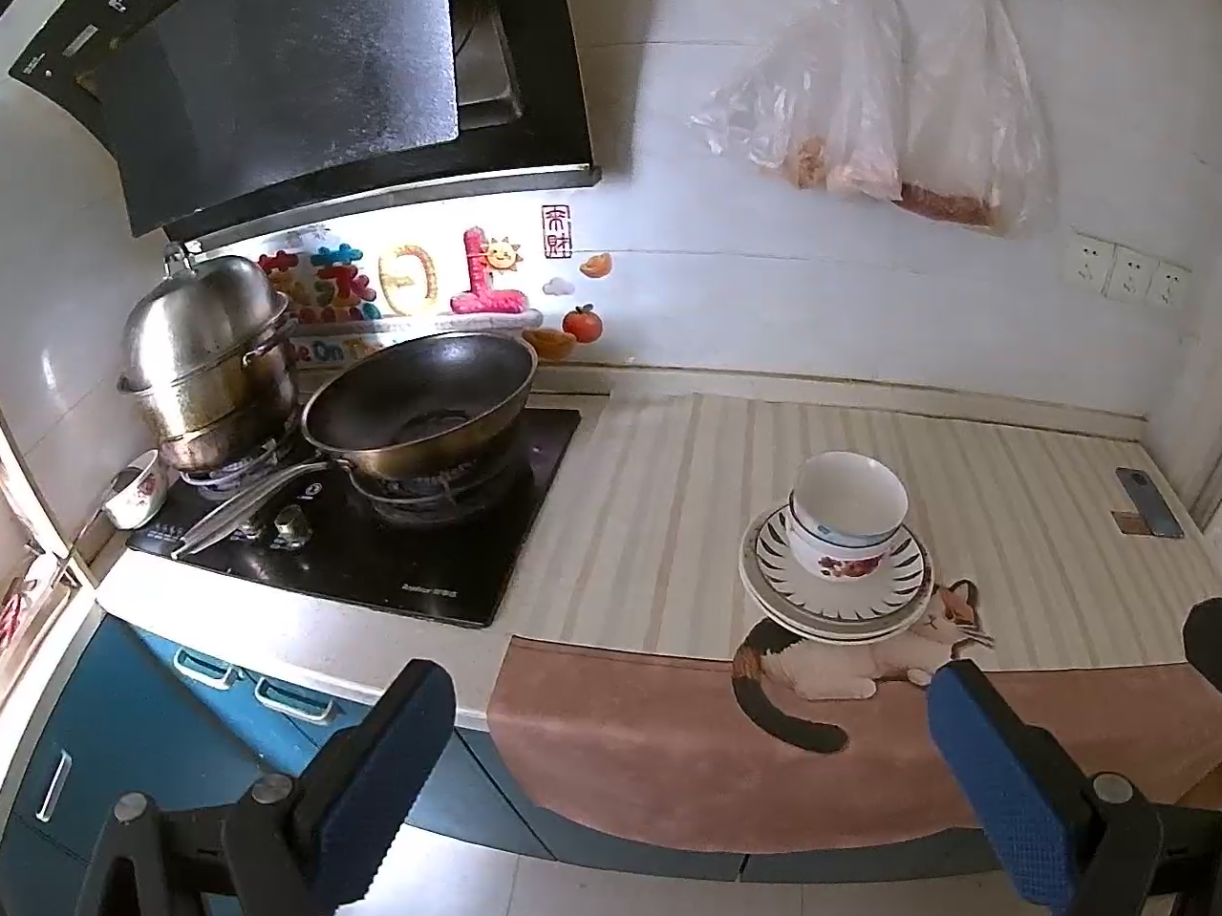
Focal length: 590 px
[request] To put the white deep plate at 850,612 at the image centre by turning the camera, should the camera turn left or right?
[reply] Right
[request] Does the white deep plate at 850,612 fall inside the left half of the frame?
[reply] No
